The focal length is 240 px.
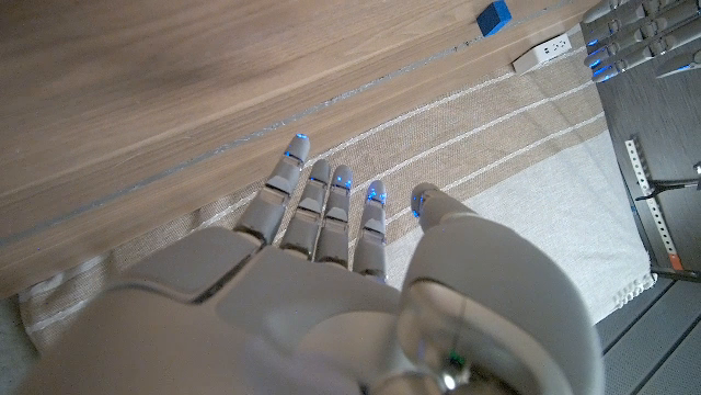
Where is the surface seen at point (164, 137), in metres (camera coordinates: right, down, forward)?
(-0.183, -0.061, 0.236)

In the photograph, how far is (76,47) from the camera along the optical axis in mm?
125

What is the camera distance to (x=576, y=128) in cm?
78.5

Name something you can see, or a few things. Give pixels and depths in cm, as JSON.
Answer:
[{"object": "power strip", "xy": [543, 54], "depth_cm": 71.0}, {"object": "blue cap", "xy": [494, 17], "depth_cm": 31.2}]

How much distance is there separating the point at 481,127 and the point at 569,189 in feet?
1.156

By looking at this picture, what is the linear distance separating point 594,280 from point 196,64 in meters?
1.120

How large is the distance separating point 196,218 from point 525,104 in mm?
948

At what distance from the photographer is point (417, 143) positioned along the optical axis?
2.207 ft

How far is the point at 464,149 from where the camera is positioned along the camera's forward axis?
0.703 meters

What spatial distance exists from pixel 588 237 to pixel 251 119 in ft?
3.355

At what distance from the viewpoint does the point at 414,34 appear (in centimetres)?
28.5

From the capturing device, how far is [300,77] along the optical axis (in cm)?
25.2

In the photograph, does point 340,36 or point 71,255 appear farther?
point 71,255

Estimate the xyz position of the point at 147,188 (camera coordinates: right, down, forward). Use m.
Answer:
(-0.270, -0.022, 0.319)

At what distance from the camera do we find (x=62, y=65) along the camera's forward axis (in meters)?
0.130

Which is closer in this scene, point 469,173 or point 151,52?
point 151,52

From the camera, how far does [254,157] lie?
413 millimetres

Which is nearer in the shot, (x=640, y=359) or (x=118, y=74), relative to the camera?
(x=118, y=74)
